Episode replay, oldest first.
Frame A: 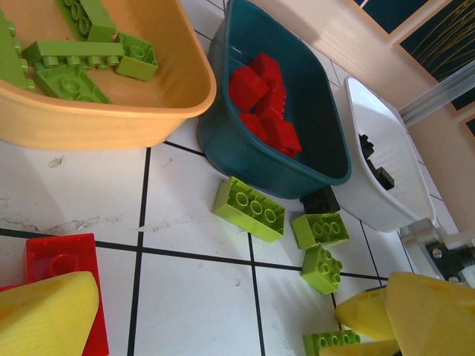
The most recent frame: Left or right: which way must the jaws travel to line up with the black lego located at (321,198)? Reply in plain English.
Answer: To line up with the black lego located at (321,198), the gripper must shift right.
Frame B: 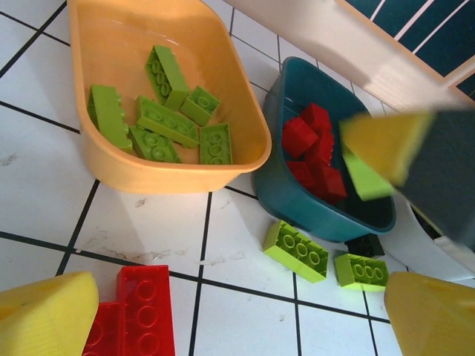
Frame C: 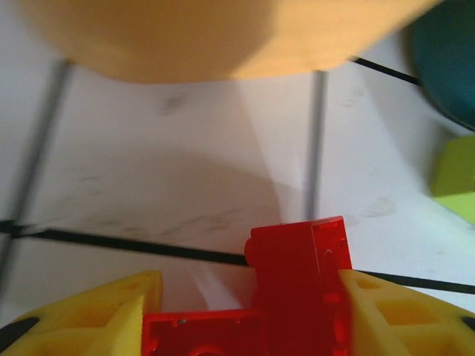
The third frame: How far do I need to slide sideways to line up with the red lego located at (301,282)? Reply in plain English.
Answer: Centering the tool tip on the red lego located at (301,282) calls for a sideways translation of 0.018 m to the right.
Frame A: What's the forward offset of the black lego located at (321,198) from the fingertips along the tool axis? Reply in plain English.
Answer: Depth-wise, along the approach, the black lego located at (321,198) lies in front of the fingers by 0.208 m.
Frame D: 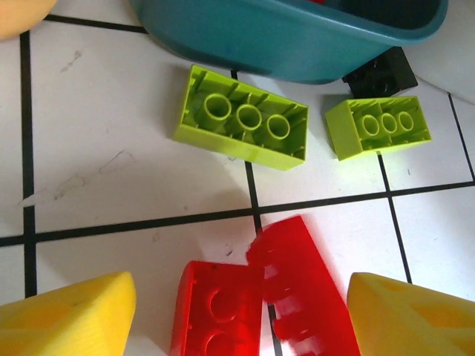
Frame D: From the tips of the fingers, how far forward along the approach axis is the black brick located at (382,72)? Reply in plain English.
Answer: The gripper's remaining advance to be level with the black brick located at (382,72) is 0.117 m.
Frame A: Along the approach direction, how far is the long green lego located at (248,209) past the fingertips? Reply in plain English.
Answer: The fingertips would draw level with the long green lego located at (248,209) after a forward move of 0.148 m.
